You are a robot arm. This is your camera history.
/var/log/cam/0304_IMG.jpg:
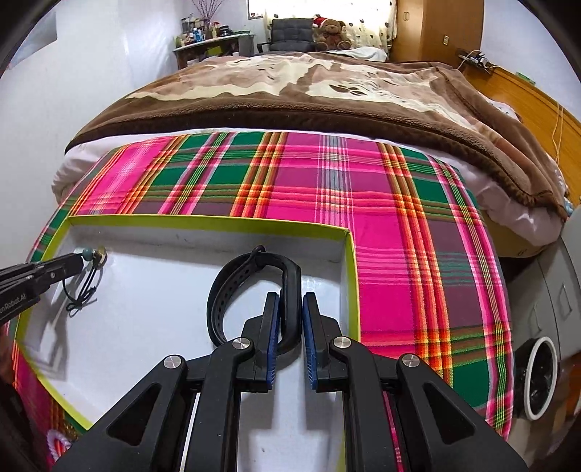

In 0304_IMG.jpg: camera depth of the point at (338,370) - 64 mm
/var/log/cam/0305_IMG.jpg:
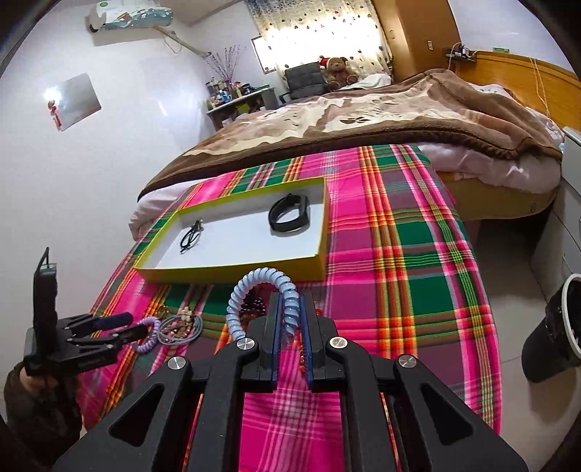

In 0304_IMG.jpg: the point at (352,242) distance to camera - 121 mm
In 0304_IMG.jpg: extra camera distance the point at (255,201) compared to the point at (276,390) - 86 mm
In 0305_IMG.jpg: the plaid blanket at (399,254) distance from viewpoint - 201 mm
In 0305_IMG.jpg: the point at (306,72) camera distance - 1952 mm
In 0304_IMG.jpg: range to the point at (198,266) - 149 mm
